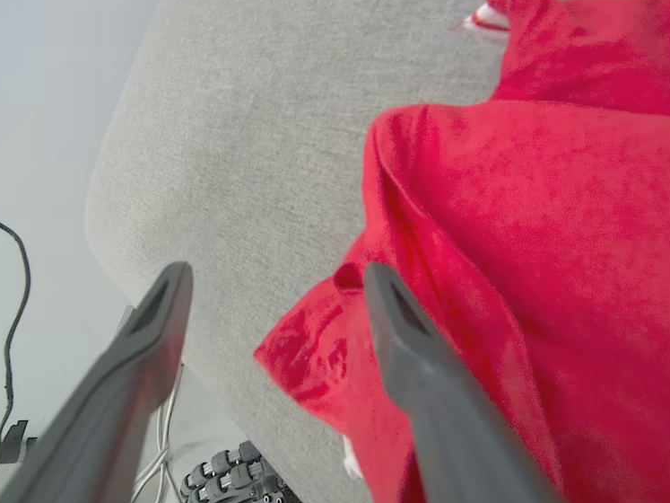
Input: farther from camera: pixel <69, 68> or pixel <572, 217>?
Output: Pixel <69, 68>
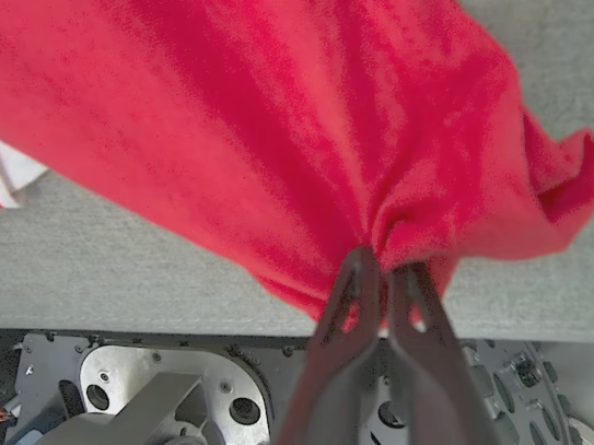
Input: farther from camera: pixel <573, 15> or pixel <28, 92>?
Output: Pixel <28, 92>
